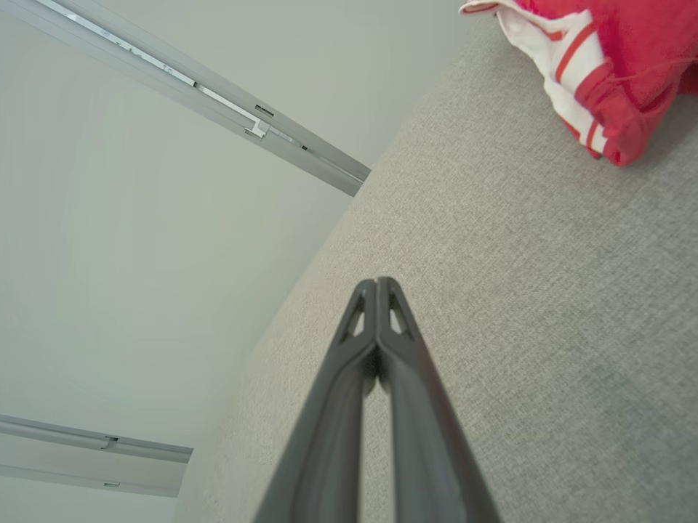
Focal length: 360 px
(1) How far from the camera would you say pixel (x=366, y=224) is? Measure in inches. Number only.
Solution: 13.7
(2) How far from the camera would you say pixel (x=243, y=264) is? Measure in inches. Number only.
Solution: 30.8
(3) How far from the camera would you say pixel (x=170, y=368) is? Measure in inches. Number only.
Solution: 35.1
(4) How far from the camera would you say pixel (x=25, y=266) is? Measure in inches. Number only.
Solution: 27.7
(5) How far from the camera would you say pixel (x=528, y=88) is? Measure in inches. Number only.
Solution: 9.0
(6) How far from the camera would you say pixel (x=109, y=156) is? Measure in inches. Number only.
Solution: 24.9
